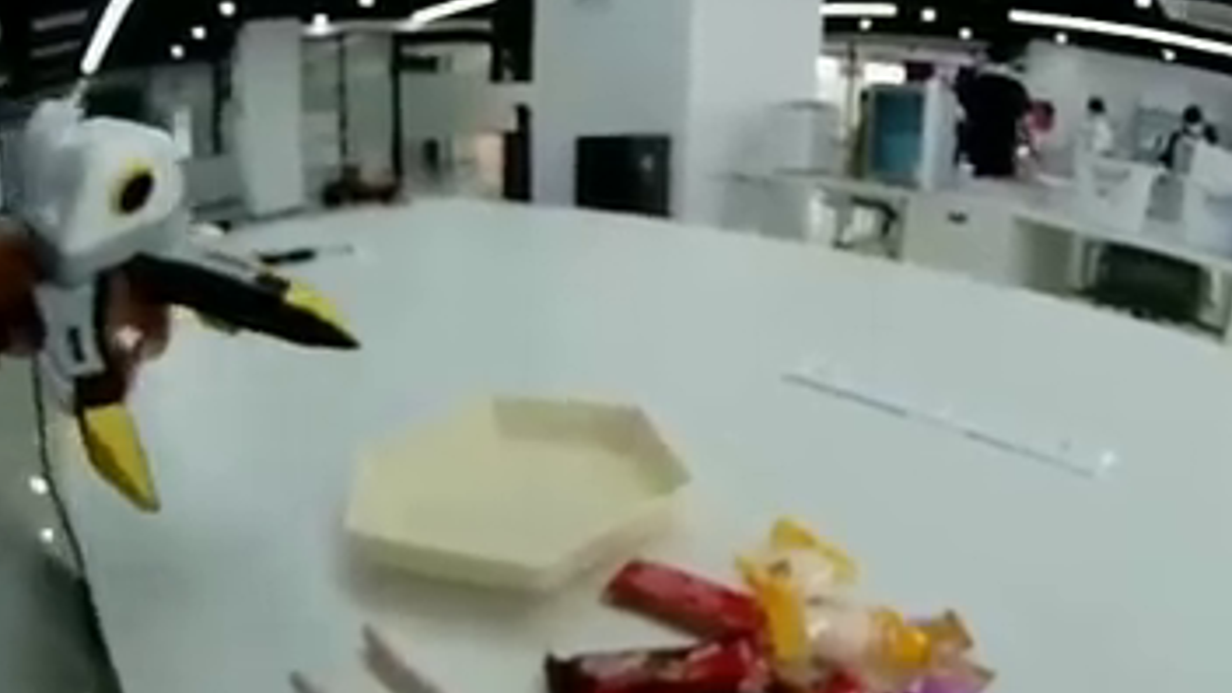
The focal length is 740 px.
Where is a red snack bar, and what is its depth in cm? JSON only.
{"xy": [638, 680], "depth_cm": 30.4}
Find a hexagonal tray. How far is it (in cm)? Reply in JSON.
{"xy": [512, 495], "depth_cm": 45.5}
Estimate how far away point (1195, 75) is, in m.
5.02
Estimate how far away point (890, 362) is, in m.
0.73
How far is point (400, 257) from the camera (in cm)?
116.5
